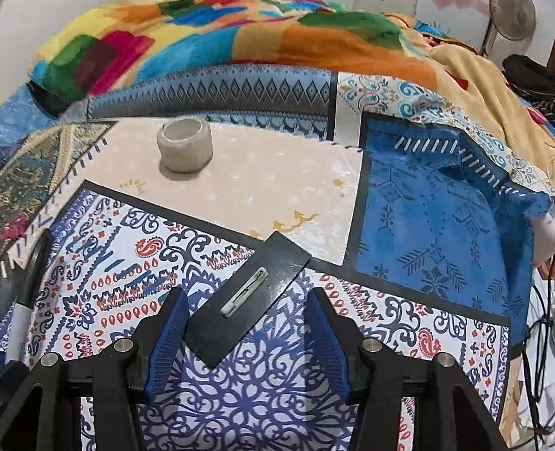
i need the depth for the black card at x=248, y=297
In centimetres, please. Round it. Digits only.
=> 12
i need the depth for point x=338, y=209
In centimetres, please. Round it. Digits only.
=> 15
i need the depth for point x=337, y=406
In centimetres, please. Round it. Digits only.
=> 9
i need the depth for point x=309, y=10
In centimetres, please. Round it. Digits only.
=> 52
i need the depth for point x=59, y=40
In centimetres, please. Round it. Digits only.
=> 31
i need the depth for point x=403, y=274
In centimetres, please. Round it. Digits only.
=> 13
